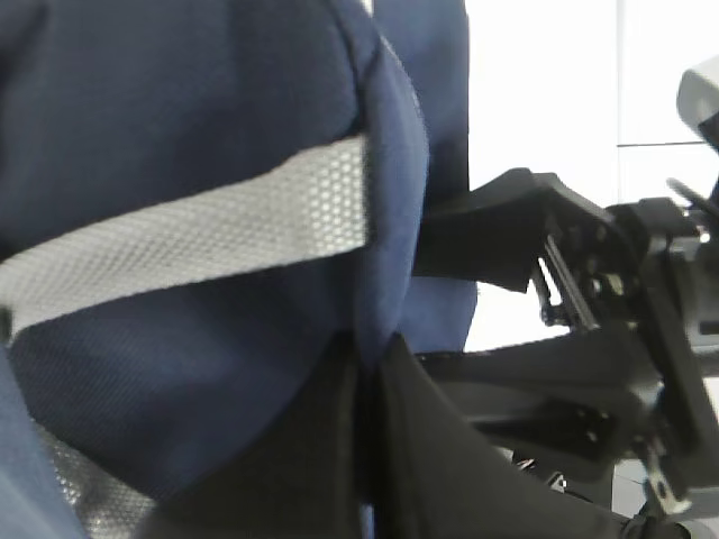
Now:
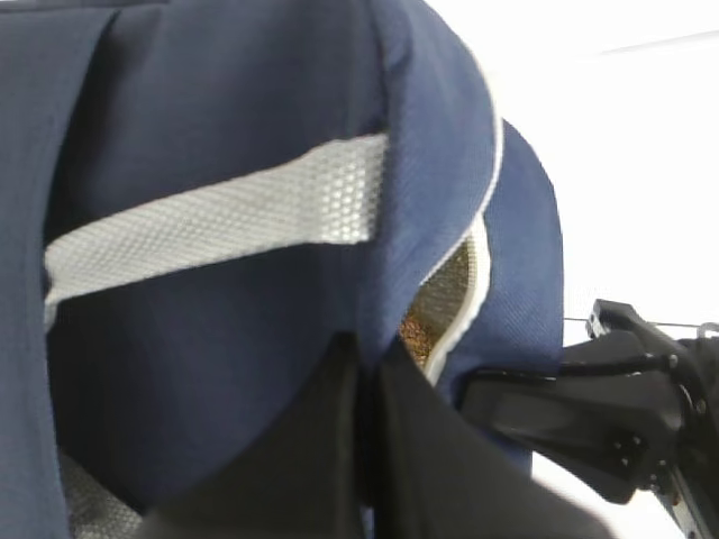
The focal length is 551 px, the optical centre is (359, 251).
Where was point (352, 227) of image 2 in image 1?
moved
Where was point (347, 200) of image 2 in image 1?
moved
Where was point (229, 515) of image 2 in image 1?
on the gripper
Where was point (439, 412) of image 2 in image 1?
on the gripper
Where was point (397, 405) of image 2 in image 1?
on the gripper
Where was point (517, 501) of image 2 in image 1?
on the gripper
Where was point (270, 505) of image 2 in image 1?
on the gripper
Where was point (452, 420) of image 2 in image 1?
on the gripper
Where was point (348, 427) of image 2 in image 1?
on the gripper
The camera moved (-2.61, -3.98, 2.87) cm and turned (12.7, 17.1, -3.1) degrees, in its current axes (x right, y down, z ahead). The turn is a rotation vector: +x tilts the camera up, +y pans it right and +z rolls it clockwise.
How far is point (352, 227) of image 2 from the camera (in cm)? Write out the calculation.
Same point in image 1: it moved, so can't triangulate
Depth by eye ≈ 10.3 cm
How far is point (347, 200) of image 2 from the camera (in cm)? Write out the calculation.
Same point in image 1: it moved, so can't triangulate
Depth by eye ≈ 10.2 cm
